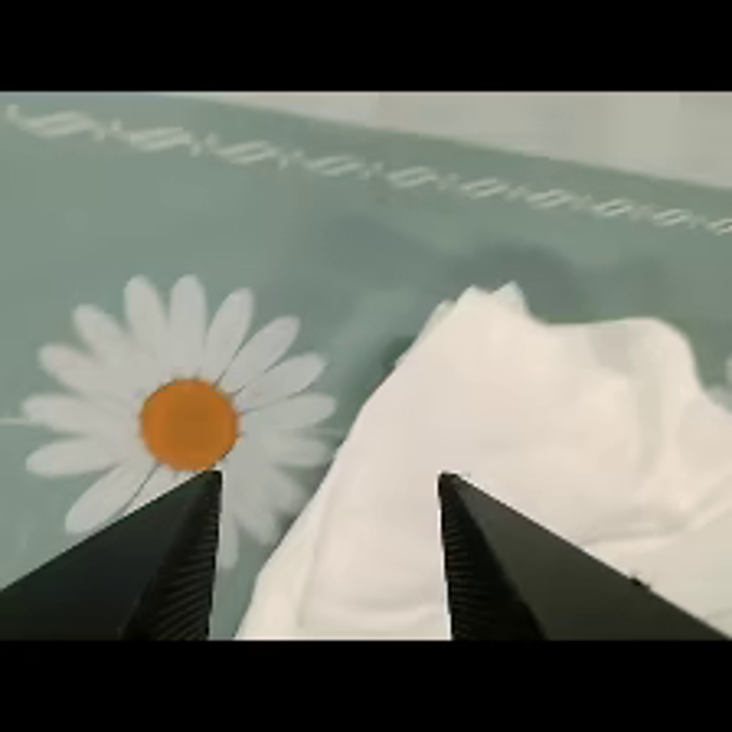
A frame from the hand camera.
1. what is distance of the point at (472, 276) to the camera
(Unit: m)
It's roughly 0.347m from the lens.
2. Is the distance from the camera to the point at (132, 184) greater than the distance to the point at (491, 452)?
no
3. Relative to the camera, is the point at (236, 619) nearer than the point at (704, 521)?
yes
